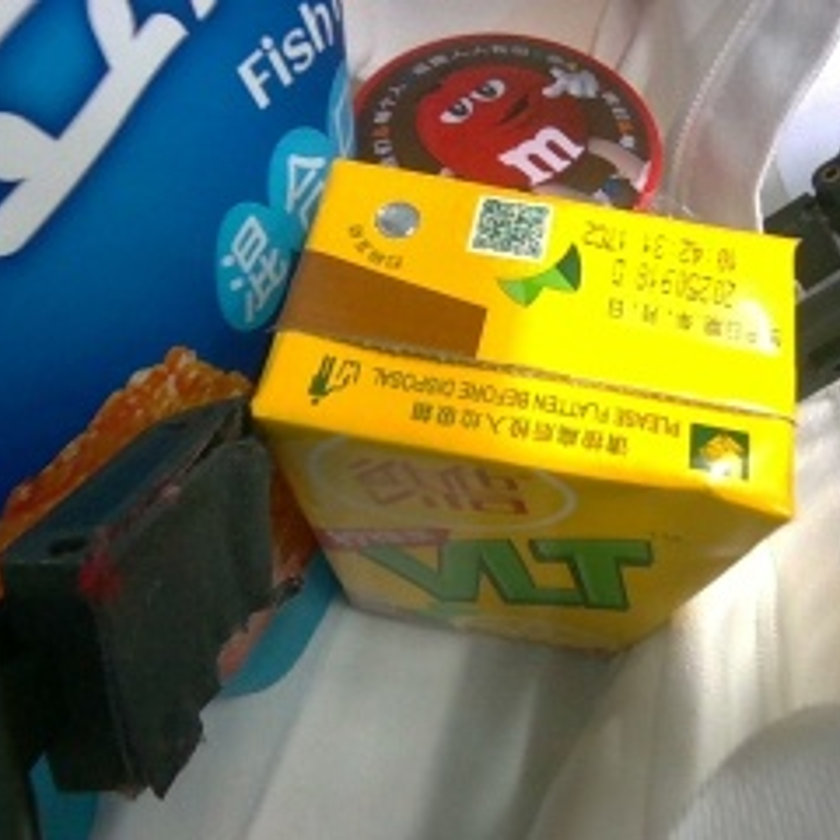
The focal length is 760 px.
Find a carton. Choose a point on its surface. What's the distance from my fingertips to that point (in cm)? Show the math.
Where the fingertips would meet: pixel (554, 434), depth ≈ 11.2 cm
Carton: pixel (526, 400), depth ≈ 8.9 cm
Ahead = object depth − fingertip depth = 8.9 − 11.2 = -2.3 cm
Right of the fingertips ≈ -0.5 cm
Down from the fingertips ≈ -0.4 cm
Distance = √(ahead² + right² + down²) = √((-2.3)² + (-0.5)² + (-0.4)²) = 2.4 cm
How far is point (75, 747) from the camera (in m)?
0.064
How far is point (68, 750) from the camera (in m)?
0.064
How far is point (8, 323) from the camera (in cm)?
7.3
